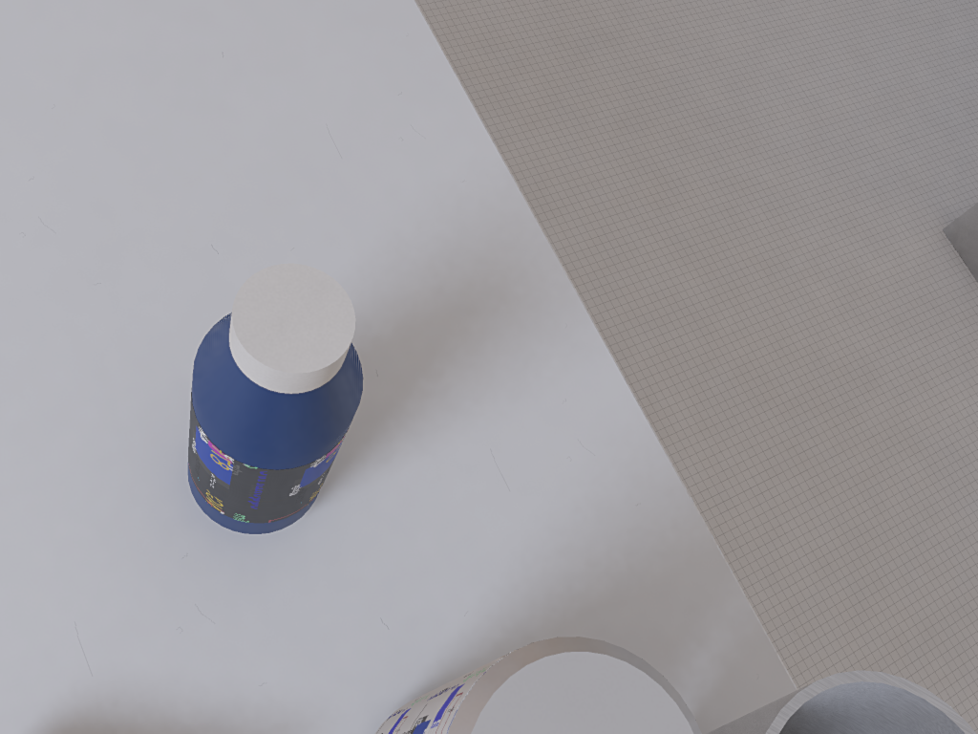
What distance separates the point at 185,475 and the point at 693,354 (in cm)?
113.0

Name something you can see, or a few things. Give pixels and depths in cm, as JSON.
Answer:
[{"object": "bottle", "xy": [272, 399], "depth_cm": 25.3}]

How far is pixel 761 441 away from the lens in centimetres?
137.4

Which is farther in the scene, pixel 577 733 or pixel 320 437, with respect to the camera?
pixel 320 437

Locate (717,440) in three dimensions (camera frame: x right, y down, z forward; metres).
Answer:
(0.312, 0.100, 1.354)

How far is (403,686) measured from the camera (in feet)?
1.10

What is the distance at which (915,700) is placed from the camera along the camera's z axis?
27.9cm

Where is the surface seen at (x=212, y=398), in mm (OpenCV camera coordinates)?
(-73, 8, 262)

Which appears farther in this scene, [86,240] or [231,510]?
[86,240]

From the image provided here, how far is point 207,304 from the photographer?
37.0 centimetres

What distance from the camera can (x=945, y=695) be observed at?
1.30 metres

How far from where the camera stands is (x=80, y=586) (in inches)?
12.56

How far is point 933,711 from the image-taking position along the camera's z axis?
279mm

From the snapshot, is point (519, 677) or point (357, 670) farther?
point (357, 670)

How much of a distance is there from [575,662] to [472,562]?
5.23 inches

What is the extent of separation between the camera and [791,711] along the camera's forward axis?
10.41 inches

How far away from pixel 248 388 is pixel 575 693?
0.11 m

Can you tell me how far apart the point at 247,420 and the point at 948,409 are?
144.6 centimetres
